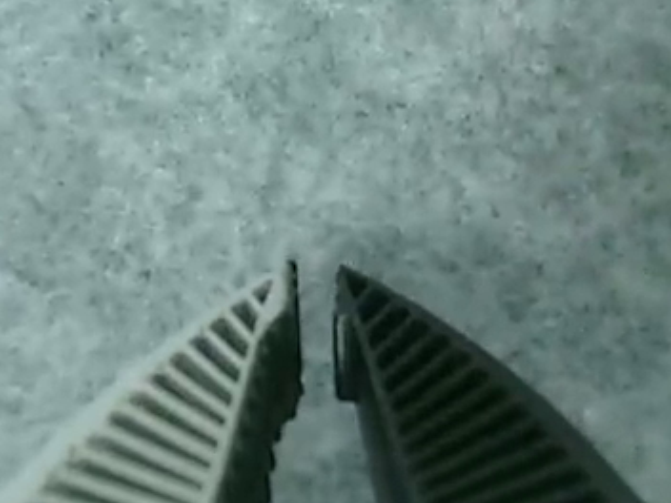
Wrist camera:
Input: Camera-wise, the point at (506, 145) or the point at (203, 368), which is closer? Return JSON.
Output: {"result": "point at (203, 368)"}
Input: How far off is the point at (96, 103) from whoever took this picture in meters? Roughly is fine. Return JSON.
Output: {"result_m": 0.14}
Input: Give an estimate of the distance between the point at (203, 368) and the point at (345, 71). [meters] Roughly is fine. Return JSON.
Output: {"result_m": 0.06}
